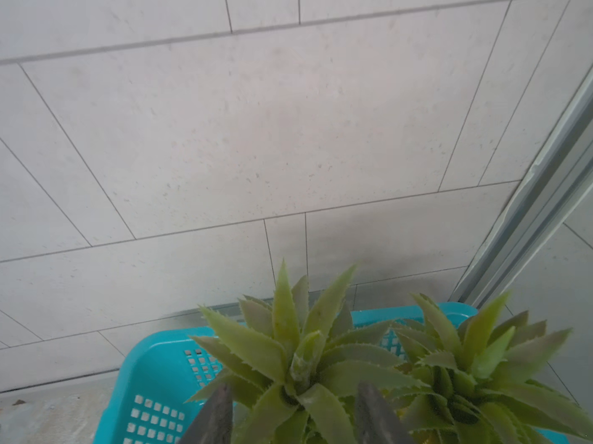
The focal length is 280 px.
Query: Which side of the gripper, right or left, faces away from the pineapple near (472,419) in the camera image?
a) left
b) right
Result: a
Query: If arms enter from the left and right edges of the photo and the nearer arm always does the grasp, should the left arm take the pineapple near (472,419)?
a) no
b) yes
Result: a
